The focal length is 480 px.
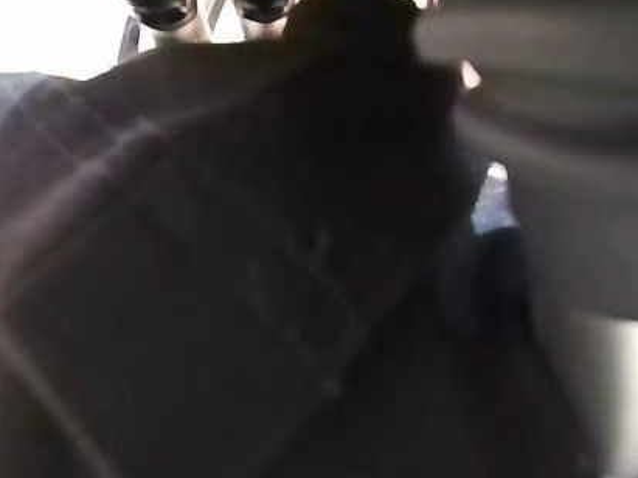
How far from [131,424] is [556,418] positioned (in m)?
0.066

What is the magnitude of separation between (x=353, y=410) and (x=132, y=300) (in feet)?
0.132

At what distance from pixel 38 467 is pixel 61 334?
2.0 cm

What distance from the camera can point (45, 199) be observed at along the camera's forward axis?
83mm

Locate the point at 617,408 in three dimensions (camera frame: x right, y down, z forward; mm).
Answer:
(44, 26, 75)

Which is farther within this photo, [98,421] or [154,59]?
[154,59]

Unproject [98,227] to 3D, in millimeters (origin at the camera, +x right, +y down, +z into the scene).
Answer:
(-38, -2, 81)

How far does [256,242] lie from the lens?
8.2 centimetres

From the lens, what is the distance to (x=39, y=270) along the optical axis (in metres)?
0.077

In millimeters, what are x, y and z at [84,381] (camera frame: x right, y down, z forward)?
(-36, 22, 71)

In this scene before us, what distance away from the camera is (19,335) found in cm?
7.3

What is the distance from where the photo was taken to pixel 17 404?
7.2cm

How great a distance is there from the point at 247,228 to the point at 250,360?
0.022 m

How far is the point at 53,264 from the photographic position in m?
0.077

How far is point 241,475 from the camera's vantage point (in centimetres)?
6.8

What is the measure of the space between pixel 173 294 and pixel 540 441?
63 mm

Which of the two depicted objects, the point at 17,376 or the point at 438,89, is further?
the point at 438,89

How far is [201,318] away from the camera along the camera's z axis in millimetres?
77

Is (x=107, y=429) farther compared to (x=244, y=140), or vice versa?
(x=244, y=140)

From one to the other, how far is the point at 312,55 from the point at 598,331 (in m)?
0.070

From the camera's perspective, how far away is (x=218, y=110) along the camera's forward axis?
89mm
